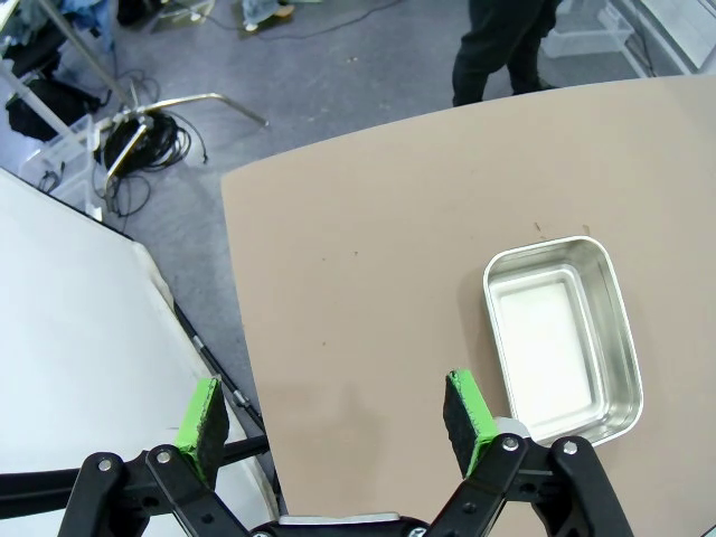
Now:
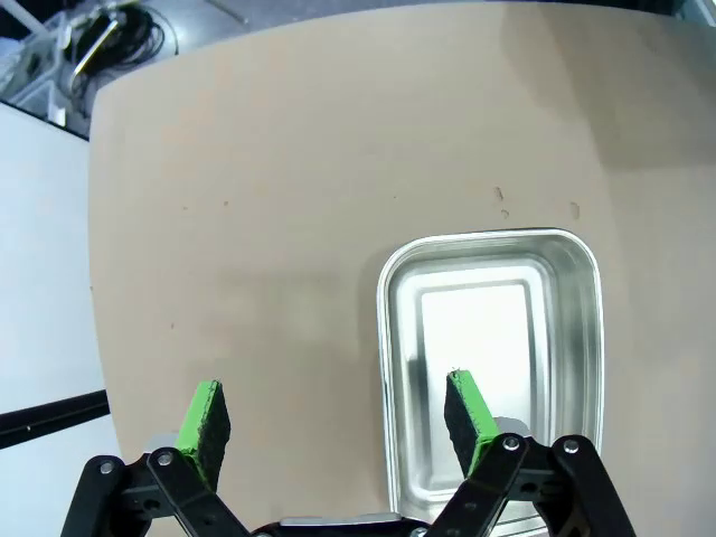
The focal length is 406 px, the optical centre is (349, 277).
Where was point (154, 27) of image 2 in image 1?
[180, 131]
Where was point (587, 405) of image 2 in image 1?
[622, 345]
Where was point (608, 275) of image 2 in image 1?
[615, 267]
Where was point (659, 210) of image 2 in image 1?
[641, 219]
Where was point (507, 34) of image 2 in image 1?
[522, 119]
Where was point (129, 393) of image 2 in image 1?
[283, 405]
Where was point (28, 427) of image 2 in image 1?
hidden
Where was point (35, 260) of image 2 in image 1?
[100, 342]
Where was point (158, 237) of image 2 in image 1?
[302, 281]
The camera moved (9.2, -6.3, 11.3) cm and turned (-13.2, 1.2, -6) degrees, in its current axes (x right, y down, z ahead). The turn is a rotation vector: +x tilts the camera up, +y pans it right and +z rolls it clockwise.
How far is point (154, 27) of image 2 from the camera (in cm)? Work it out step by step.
Match in image 1: (180, 131)
Lens distortion: too large to triangulate
Depth ≈ 127.7 cm
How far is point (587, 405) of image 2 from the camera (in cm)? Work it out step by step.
Match in image 1: (622, 345)
Lens distortion: too large to triangulate
Depth ≈ 21.1 cm
